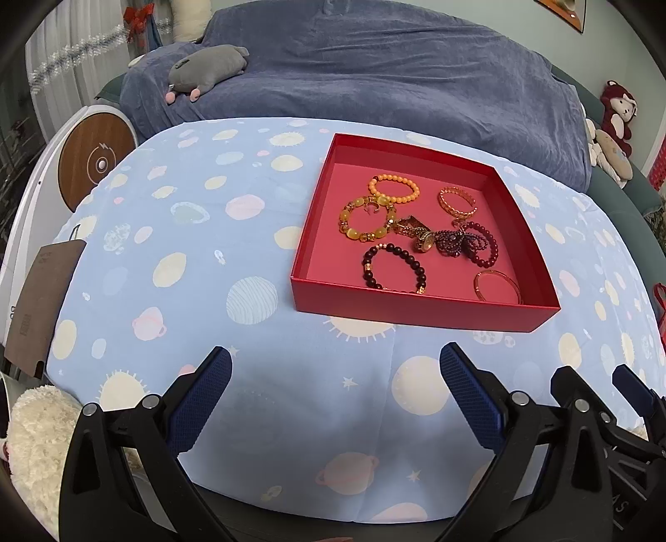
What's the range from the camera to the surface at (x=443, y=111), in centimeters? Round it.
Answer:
I'd estimate 74 centimeters.
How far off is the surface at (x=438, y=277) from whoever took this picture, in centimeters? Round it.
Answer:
Roughly 24 centimeters from the viewpoint.
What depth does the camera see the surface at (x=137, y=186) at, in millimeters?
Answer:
315 millimeters or so.
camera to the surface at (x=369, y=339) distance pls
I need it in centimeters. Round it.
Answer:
20 centimeters.
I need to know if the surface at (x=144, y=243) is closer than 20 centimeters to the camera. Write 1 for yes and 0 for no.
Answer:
0
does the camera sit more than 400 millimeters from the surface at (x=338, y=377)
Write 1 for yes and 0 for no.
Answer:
0
